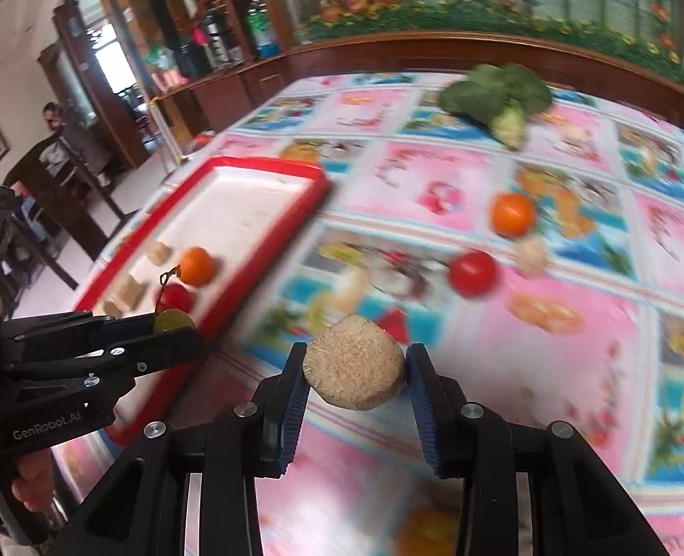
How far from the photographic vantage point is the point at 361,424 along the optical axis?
161 millimetres

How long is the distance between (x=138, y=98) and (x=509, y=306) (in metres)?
4.339

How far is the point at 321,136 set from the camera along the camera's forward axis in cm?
38.0

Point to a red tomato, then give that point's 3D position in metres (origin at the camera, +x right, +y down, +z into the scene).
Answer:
(472,271), at (0.077, -0.003, 0.171)

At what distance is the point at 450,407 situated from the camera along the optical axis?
0.261ft

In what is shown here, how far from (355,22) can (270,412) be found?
1.374 m

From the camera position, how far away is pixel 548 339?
0.157 metres

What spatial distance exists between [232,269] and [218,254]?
0.032 m

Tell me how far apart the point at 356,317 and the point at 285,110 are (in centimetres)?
47.7

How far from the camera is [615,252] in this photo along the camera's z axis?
175 mm

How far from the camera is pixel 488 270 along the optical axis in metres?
0.170

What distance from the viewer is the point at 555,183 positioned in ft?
0.764

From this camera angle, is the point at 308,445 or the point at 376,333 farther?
the point at 308,445

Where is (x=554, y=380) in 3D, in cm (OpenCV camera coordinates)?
(12.3, 6.1, 14.2)

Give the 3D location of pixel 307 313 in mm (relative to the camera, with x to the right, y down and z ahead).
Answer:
(-24, 25, 216)

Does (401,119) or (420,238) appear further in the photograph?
(401,119)

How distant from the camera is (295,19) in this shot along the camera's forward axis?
40.95 inches

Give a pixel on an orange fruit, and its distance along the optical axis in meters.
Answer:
(512, 213), 0.190 meters

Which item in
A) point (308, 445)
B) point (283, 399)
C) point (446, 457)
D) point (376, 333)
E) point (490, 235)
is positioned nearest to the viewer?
point (446, 457)
